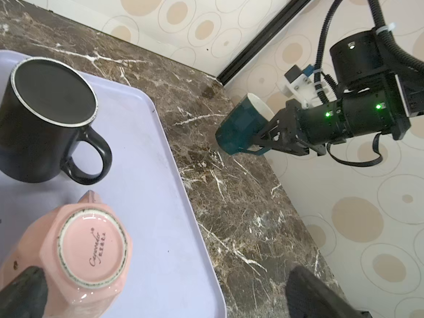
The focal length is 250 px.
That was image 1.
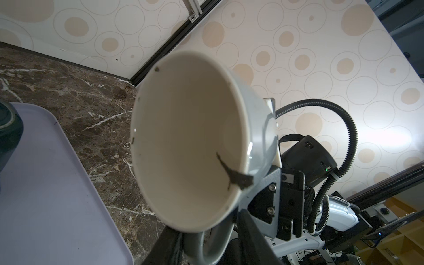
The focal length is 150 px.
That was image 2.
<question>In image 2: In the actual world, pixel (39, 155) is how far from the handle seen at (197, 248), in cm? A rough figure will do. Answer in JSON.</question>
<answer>{"answer_cm": 37}</answer>
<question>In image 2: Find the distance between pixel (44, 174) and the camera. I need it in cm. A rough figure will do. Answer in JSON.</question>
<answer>{"answer_cm": 26}</answer>
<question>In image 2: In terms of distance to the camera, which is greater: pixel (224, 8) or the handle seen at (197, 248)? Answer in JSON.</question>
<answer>{"answer": "pixel (224, 8)"}</answer>
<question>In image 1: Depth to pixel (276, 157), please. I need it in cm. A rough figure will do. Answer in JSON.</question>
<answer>{"answer_cm": 82}</answer>
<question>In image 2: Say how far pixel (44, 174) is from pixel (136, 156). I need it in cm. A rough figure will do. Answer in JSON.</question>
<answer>{"answer_cm": 31}</answer>
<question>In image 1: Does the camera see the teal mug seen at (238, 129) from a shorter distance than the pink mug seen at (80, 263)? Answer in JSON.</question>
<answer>{"answer": false}</answer>
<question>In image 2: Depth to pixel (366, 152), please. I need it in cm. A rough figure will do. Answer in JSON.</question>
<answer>{"answer_cm": 61}</answer>
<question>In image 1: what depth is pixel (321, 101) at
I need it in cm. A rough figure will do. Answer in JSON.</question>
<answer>{"answer_cm": 45}</answer>
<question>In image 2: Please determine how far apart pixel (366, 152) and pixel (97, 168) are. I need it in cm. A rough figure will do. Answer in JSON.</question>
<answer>{"answer_cm": 95}</answer>
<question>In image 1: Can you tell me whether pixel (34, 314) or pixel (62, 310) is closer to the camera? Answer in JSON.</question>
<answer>{"answer": "pixel (34, 314)"}</answer>
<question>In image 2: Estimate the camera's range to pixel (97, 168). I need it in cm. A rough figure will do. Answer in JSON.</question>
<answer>{"answer_cm": 35}</answer>
